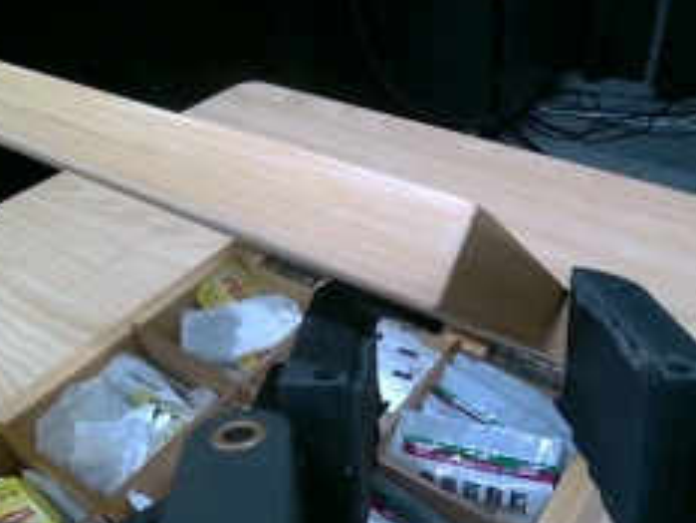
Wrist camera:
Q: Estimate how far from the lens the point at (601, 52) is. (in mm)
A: Around 2299 mm.
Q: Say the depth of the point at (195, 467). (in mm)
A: Around 65 mm.
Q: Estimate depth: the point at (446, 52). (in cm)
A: Around 192.0 cm.
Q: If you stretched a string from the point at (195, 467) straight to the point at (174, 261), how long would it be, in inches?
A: Around 17.2 in.
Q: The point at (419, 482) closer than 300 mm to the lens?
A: Yes.
